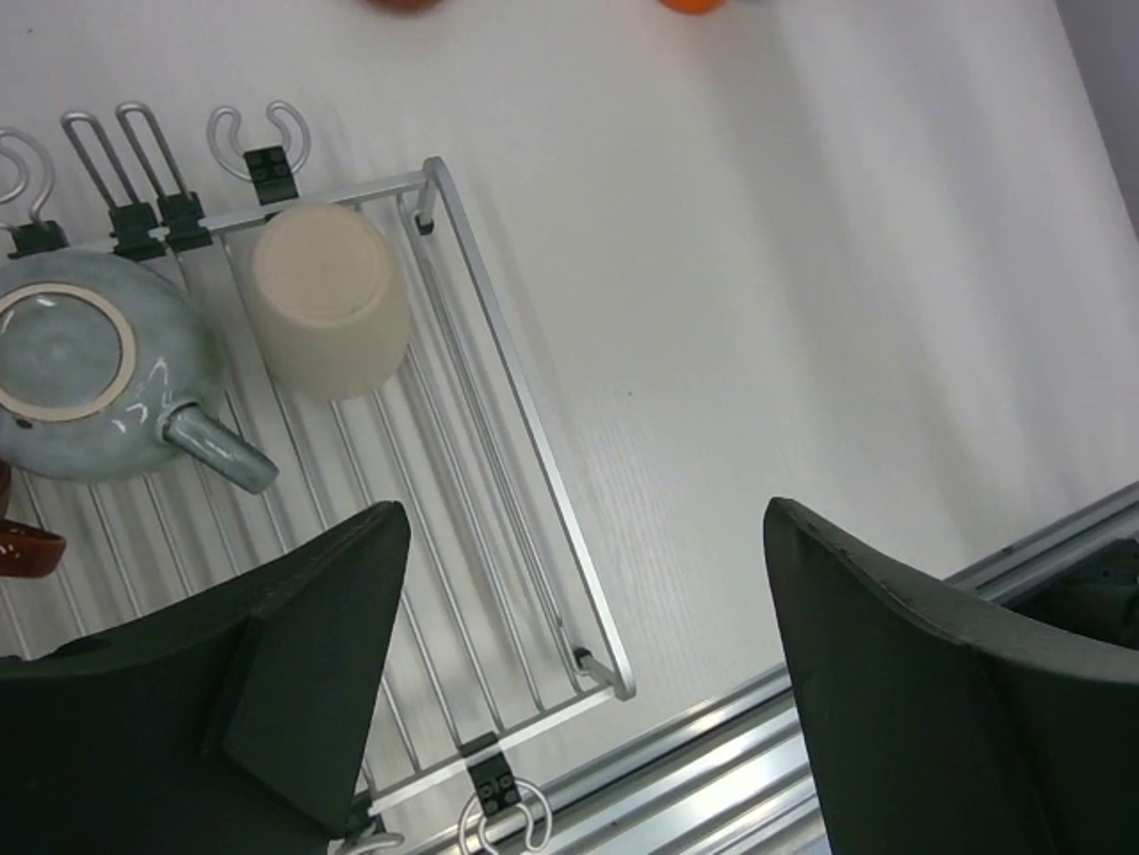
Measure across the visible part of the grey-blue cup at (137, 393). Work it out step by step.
True size ≈ 8.4 cm
Edge pixels: (132, 474), (145, 267)
Apparent size = √((145 - 132)² + (474 - 267)²) = 207 px
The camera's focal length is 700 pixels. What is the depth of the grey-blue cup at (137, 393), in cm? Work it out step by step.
Depth = focal length × true size / apparent size = 700 × 8.4 / 207 = 28.4 cm
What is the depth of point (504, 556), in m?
0.43
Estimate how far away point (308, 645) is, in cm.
9.9
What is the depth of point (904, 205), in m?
0.57
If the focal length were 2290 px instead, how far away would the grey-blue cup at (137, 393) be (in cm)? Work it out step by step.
Depth = focal length × true size / apparent size = 2290 × 8.4 / 207 = 92.9 cm
